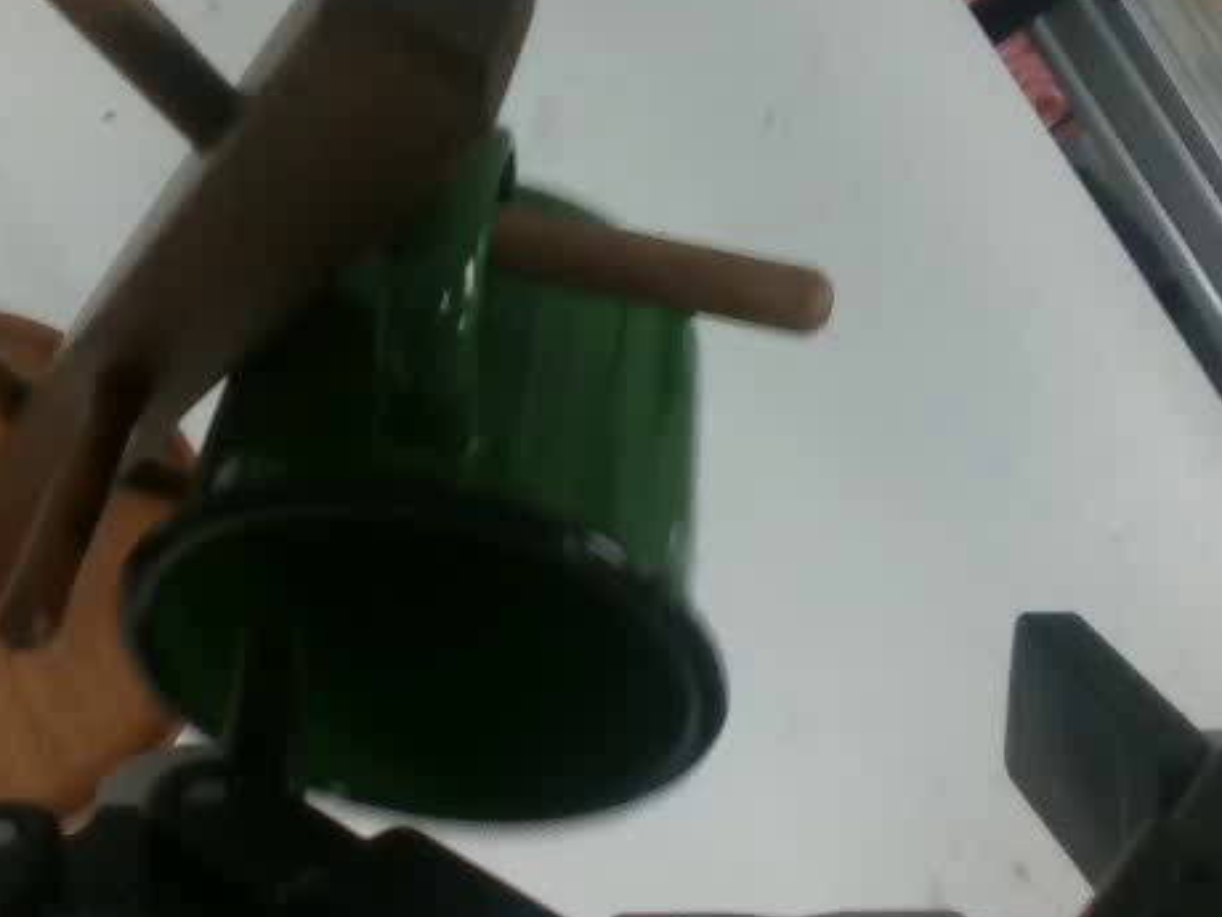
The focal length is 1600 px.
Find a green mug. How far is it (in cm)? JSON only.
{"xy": [442, 495], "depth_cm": 21.4}
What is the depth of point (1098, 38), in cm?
84.6
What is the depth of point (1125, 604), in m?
0.63
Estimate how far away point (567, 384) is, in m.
0.23
